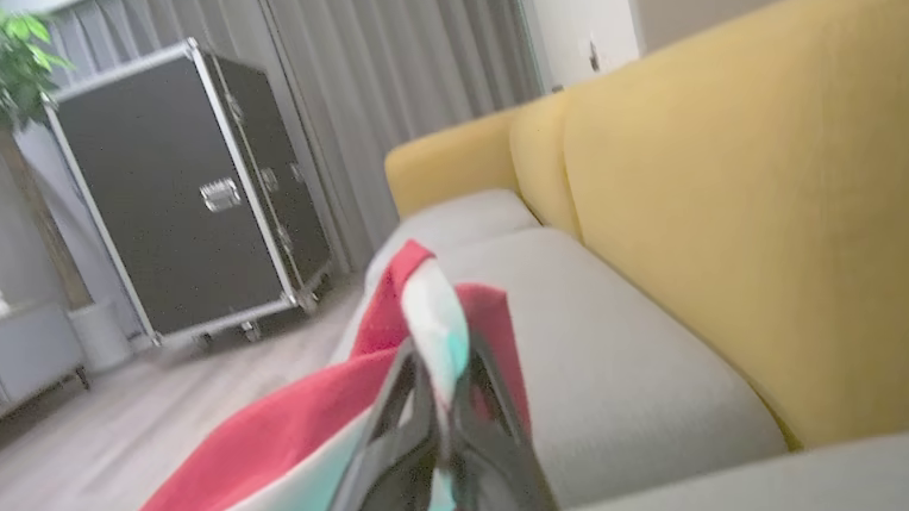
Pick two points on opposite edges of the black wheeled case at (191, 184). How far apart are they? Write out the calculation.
Real size ≈ 125.2 cm
Edges: (142, 58), (252, 336)
Size in the image = sqrt((252 - 142)^2 + (336 - 58)^2) = 299 px
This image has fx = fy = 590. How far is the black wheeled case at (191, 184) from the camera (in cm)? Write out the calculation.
Depth = focal length * real size / size in the image = 590 * 125.2 / 299 = 247.1 cm
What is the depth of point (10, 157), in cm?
294.7
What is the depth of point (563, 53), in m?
2.578
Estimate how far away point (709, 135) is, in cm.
61.0
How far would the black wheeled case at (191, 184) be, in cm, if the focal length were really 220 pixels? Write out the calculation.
Depth = focal length * real size / size in the image = 220 * 125.2 / 299 = 92.1 cm
